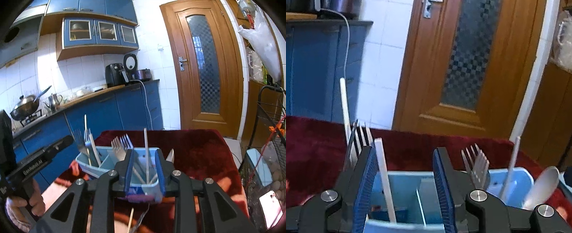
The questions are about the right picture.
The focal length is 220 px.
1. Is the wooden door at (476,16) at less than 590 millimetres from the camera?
No.
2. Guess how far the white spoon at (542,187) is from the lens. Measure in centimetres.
Maybe 23.0 centimetres.
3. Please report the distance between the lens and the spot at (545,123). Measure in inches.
It's roughly 44.4 inches from the lens.
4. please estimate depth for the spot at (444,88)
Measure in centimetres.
Somewhere near 150.7 centimetres.
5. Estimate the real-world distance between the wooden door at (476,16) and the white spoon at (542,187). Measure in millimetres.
Somewhere around 1301 millimetres.
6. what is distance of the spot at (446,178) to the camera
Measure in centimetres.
About 9.5 centimetres.
